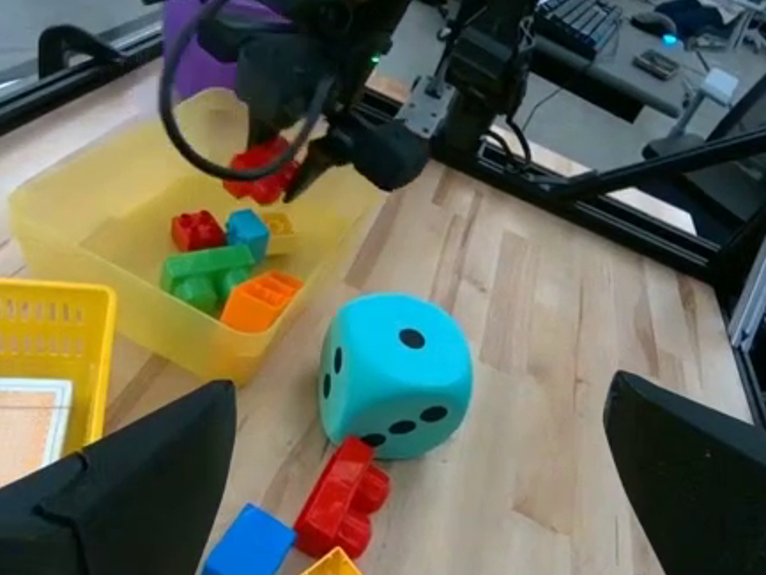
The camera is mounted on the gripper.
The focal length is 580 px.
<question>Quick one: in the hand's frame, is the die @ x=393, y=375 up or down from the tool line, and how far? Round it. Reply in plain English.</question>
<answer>The TCP, moving up or down in the end effector's frame to center on the die @ x=393, y=375, needs to go 0.10 m down.</answer>
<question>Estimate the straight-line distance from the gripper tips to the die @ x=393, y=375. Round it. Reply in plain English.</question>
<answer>The Euclidean distance from the gripper fingertips to the die @ x=393, y=375 is 0.22 m.</answer>
